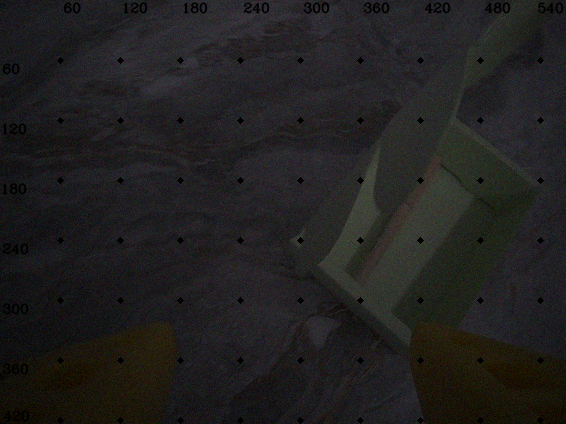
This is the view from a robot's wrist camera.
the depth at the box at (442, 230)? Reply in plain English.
The box at (442, 230) sits about 26.4 centimetres away.

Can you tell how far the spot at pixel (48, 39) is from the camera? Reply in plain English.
It's roughly 27.4 centimetres from the lens.

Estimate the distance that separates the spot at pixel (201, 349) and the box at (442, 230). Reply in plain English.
Looks like 19.2 centimetres.

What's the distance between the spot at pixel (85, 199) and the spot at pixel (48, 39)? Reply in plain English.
Around 14.9 centimetres.

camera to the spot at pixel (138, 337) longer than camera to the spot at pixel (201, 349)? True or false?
False.

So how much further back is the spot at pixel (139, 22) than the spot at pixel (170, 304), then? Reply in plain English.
About 8.6 centimetres.

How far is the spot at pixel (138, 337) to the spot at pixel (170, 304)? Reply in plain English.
The distance is about 13.9 centimetres.

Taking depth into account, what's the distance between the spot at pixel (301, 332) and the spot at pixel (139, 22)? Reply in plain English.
Around 28.8 centimetres, point to point.

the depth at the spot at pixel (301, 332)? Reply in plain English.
The spot at pixel (301, 332) sits about 21.8 centimetres away.

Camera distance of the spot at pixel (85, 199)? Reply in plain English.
22.8 centimetres.

